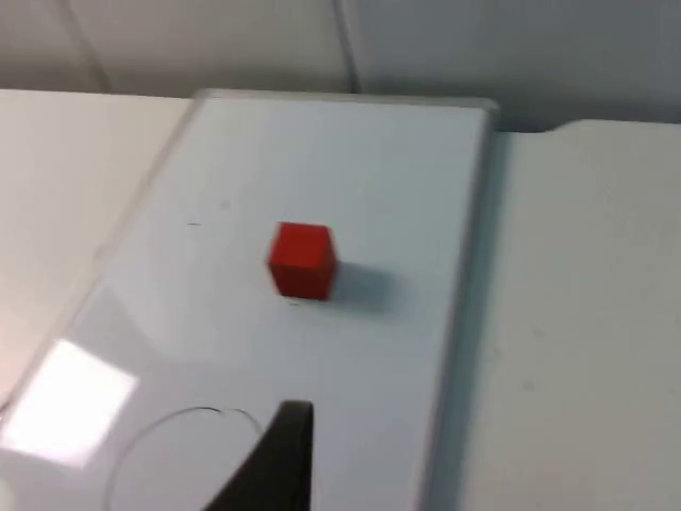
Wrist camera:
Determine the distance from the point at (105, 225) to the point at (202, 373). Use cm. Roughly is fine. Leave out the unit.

26

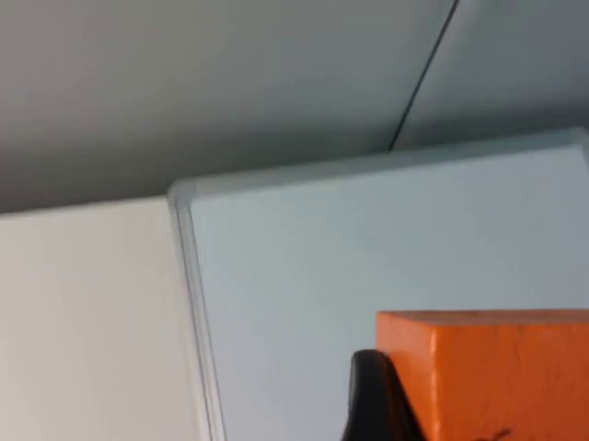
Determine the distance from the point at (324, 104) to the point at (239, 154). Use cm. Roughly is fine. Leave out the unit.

10

